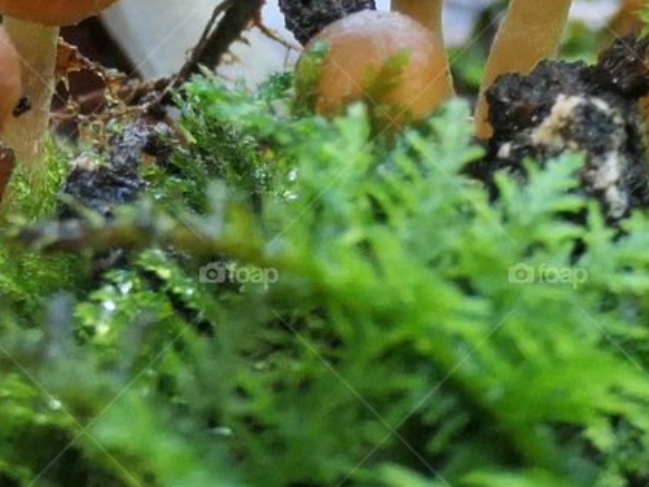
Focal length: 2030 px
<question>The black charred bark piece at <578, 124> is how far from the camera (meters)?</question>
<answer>0.150 meters</answer>
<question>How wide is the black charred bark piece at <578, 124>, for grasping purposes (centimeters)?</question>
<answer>1.2 centimeters</answer>
